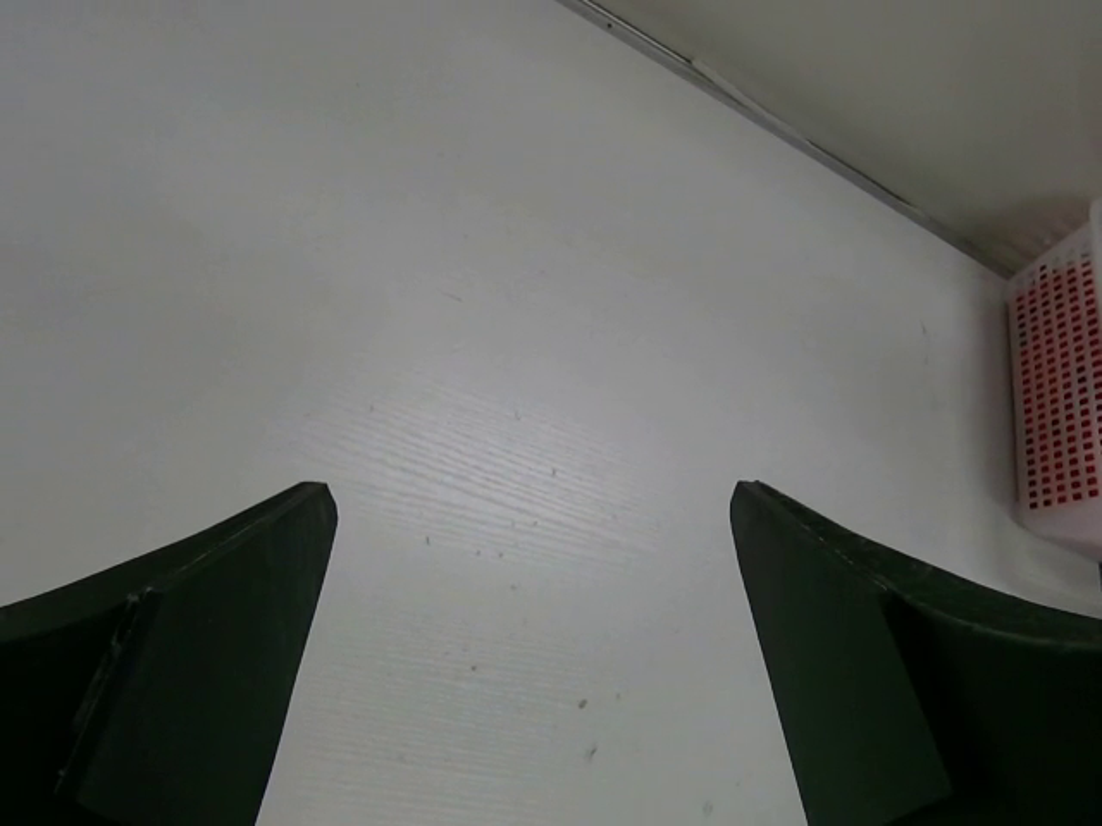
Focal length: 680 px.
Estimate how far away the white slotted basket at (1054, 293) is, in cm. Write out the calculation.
Physical size ≈ 28.9 cm
Opposite edges: (1054, 246), (1054, 539)
Apparent size = 539 − 246 = 293 px
Depth = focal length × physical size ÷ apparent size = 680 × 28.9 ÷ 293 = 67.1 cm
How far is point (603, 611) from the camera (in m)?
0.41
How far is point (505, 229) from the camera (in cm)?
44.0
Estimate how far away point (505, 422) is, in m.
0.41
